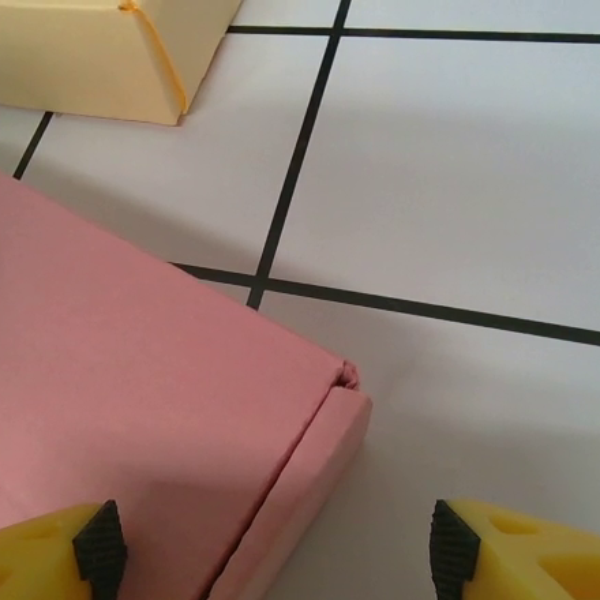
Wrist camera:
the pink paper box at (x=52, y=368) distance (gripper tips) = 2in
